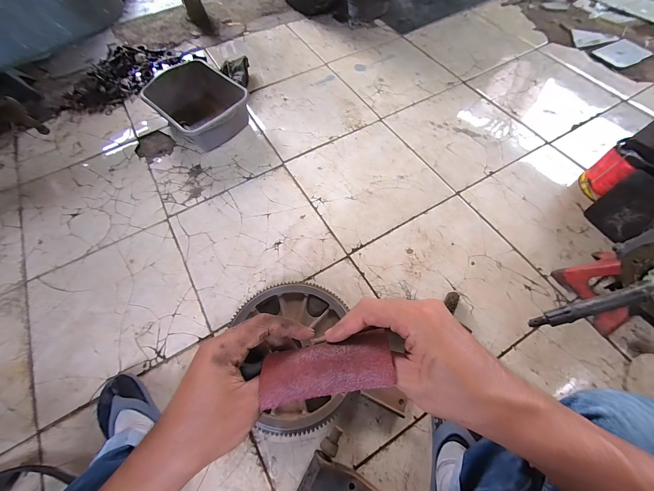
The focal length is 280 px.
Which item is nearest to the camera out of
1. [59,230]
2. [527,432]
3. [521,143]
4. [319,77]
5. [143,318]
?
[527,432]

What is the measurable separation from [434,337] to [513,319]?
64.7cm

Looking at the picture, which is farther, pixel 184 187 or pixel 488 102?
pixel 488 102

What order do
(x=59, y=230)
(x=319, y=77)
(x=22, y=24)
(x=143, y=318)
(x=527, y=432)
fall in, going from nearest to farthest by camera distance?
(x=527, y=432) → (x=22, y=24) → (x=143, y=318) → (x=59, y=230) → (x=319, y=77)

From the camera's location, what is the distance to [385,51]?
3.993ft

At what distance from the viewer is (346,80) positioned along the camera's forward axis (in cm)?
112.8

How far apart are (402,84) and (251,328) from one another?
1.188 metres

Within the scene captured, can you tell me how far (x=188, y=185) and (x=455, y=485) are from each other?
100.2 cm

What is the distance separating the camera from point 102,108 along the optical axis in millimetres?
1087

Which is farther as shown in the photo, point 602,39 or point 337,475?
point 602,39

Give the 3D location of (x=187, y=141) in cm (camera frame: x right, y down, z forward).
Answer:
(-50.6, -37.7, 101.5)

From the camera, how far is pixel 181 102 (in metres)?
1.051

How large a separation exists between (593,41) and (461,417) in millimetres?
1751

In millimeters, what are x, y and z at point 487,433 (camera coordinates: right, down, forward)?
(100, 117, 175)

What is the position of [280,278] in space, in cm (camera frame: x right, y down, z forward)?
(-12.6, 9.1, 76.9)

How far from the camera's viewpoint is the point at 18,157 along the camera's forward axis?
3.292ft

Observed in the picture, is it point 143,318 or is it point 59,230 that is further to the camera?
point 59,230

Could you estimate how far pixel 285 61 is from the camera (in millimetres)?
1209

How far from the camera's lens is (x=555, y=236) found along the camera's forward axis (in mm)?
800

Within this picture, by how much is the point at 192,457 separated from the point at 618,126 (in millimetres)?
1445

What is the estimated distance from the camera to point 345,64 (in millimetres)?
1180

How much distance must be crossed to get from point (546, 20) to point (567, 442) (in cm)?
180.6

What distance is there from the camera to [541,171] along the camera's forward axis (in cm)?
91.4
